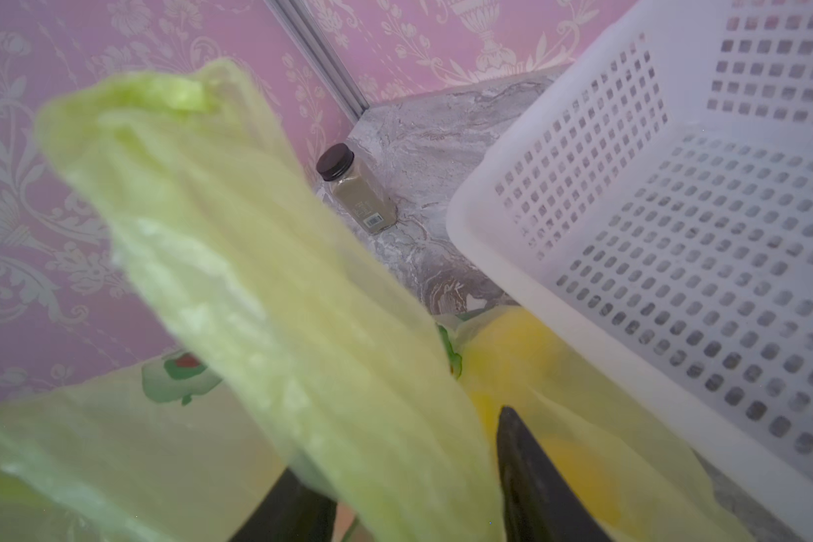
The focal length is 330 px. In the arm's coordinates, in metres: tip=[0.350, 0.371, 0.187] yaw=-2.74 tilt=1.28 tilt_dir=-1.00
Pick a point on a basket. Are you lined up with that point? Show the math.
Basket: pixel (674, 208)
Going straight down, the gripper lands at: (550, 507)
Error right in the image ~ 0.143 m
Error up in the image ~ 0.163 m
Image right, in the arm's axes = (cos(yaw), sin(yaw)) = (cos(-2.74), sin(-2.74)) = (-0.920, -0.391)
Image up, in the arm's axes = (-sin(yaw), cos(yaw)) = (0.391, -0.920)
Move = error right * image right + error up * image up = 0.143 * (-0.920, -0.391) + 0.163 * (0.391, -0.920) = (-0.068, -0.206) m
Goal = tip + move = (0.350, 0.371) + (-0.068, -0.206) = (0.282, 0.165) m
Distance to move = sqrt((-0.068)**2 + (-0.206)**2) = 0.217 m
Lined up (within 0.02 m)? 0.217 >= 0.02, so no
